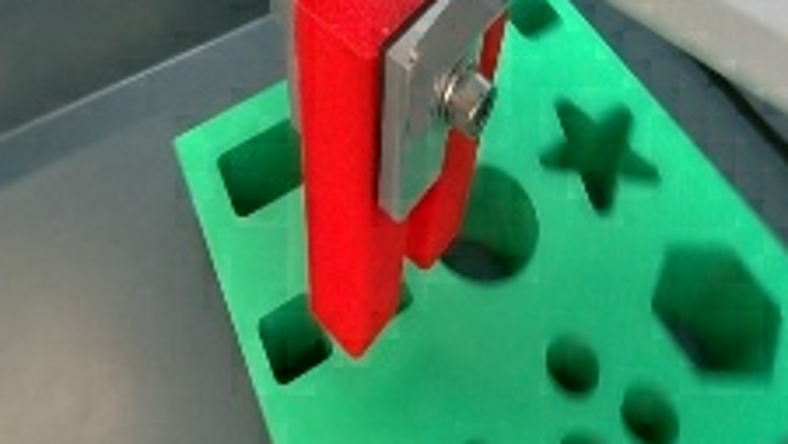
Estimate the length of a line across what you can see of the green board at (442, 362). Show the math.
Physical span ≈ 23.1 cm
Opposite edges: (269, 435), (764, 228)
Apparent span = sqrt((764 - 269)^2 + (435 - 228)^2) = 537 px
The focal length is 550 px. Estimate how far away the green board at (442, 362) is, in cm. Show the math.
Distance from the camera = focal length * physical span / apparent span = 550 * 23.1 / 537 = 23.7 cm
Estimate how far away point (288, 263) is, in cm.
25.2
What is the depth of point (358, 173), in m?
0.14
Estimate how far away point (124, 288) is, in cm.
31.1
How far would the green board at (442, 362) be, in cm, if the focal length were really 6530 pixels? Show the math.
Distance from the camera = focal length * physical span / apparent span = 6530 * 23.1 / 537 = 280.9 cm
